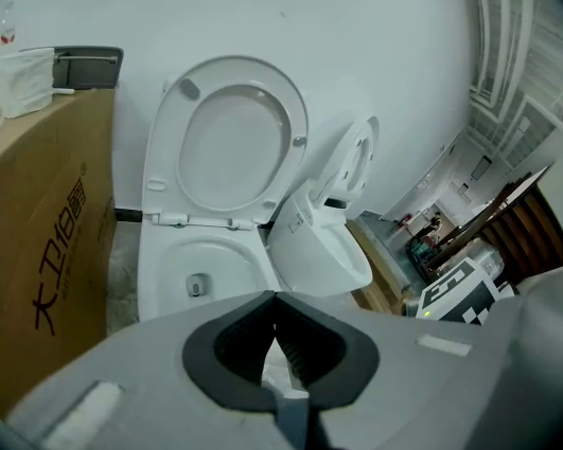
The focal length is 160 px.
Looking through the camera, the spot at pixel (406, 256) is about 90.8 inches away.
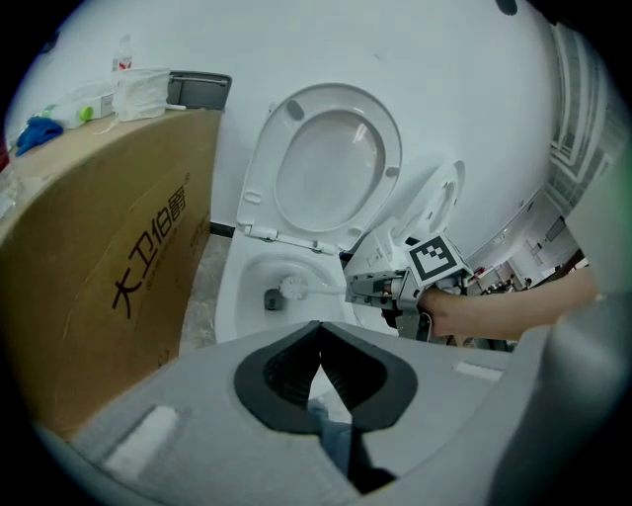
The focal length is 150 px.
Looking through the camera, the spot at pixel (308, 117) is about 8.7 inches away.
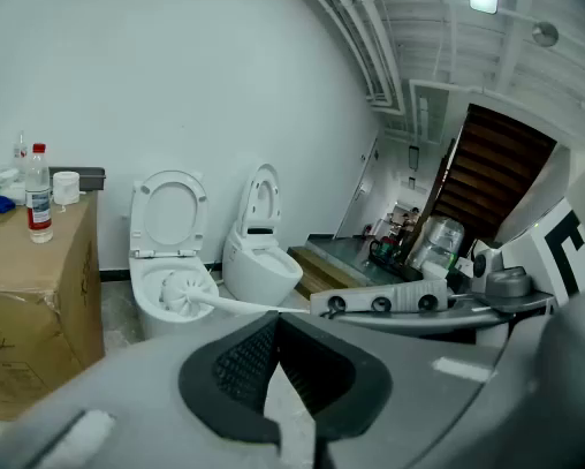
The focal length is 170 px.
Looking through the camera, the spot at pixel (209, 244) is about 49.8 inches away.
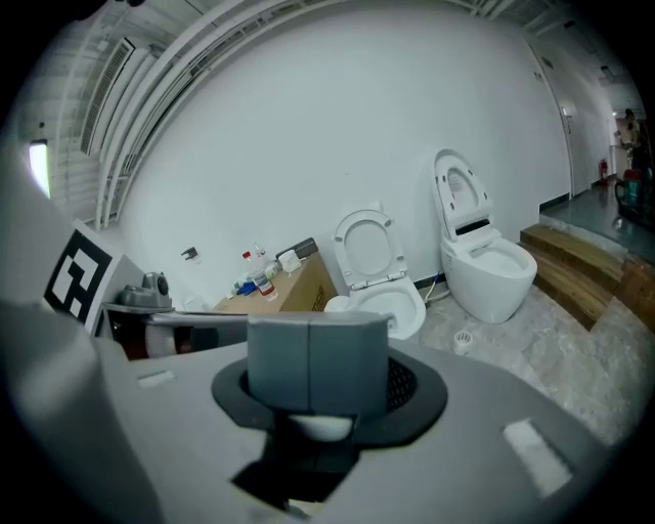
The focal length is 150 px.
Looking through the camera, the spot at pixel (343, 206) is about 40.0 inches away.
